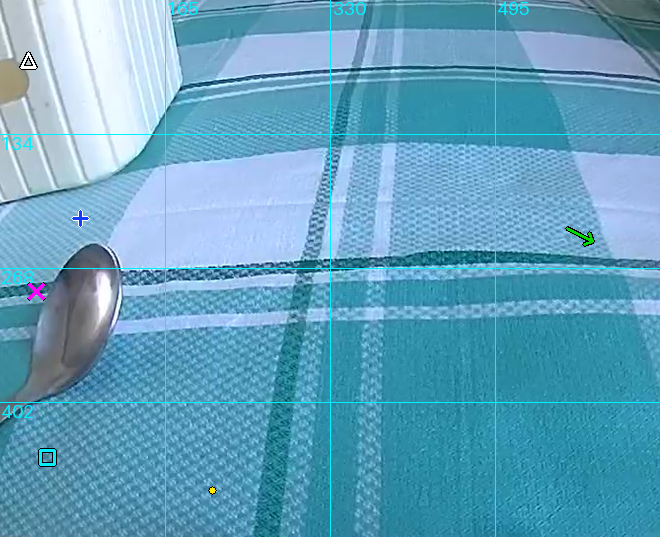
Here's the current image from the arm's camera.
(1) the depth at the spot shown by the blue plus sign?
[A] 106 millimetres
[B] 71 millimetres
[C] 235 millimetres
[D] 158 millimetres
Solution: C
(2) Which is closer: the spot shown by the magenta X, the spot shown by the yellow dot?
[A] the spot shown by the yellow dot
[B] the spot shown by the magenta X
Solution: A
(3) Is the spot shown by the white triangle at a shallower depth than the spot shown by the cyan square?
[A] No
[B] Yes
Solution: A
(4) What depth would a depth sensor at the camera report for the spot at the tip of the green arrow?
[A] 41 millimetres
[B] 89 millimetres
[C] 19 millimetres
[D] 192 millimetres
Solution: D
